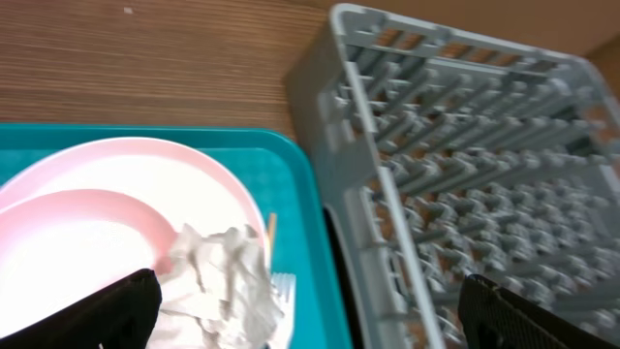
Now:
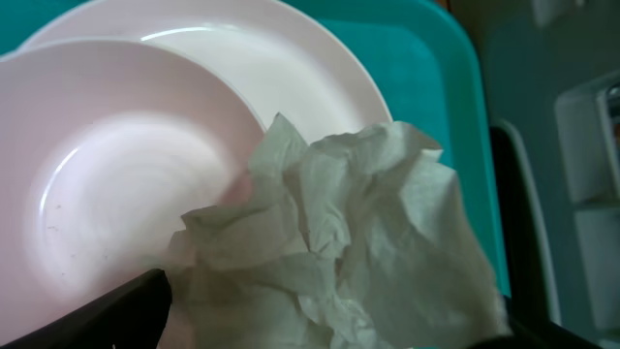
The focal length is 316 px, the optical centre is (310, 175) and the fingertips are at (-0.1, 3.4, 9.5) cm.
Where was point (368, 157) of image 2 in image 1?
[231, 242]
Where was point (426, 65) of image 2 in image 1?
[281, 169]
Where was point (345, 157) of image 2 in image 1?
[218, 245]
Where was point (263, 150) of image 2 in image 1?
[177, 244]
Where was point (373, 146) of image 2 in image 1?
[233, 236]
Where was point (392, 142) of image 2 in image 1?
[241, 234]
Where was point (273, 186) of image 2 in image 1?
[183, 262]
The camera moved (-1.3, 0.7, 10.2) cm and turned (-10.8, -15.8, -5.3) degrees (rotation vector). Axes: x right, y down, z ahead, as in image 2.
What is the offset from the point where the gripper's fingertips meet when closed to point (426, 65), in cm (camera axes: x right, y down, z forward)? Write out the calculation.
In image 1: (281, 169)
Lens distortion: small
With the camera's turn undone = (281, 169) rotated by (10.8, 15.8, 5.3) degrees = (373, 109)
Shift in x = 373 - 426 = -53 px
Pixels from centre = 373 - 310 = 63 px
Depth = (focal length * move right - pixels from centre * move ahead) / shift = (316 * (-1.3) - 63 * 10.2) / (-53) = (-410.8 - 642.6) / (-53) = -1053.4 / (-53) = 19.9 cm
Right of the camera = (x - centre x) * depth / focal length = (426 - 310) * 19.9 / 316 = 7.3 cm
Down from the camera = (y - centre y) * depth / focal length = (65 - 175) * 19.9 / 316 = -6.9 cm
From the fingertips = (right, down, depth) - fingertips = (7.3, -6.9, 19.9) - (-0.1, 3.4, 9.5) = (7.4, -10.3, 10.4) cm
Is that point where the fingertips would close? no
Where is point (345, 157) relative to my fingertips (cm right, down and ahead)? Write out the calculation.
In image 1: (218, 245)
Lens distortion: small, but the shift is too small to rely on once the turn is undone
Depth ≈ 8.2 cm
Right of the camera = (x - centre x) * depth / focal length = (345 - 310) * 8.2 / 316 = 0.9 cm
Down from the camera = (y - centre y) * depth / focal length = (157 - 175) * 8.2 / 316 = -0.5 cm
From the fingertips = (right, down, depth) - fingertips = (0.9, -0.5, 8.2) - (-0.1, 3.4, 9.5) = (1.0, -3.9, -1.3) cm
Is that point where the fingertips would close? no
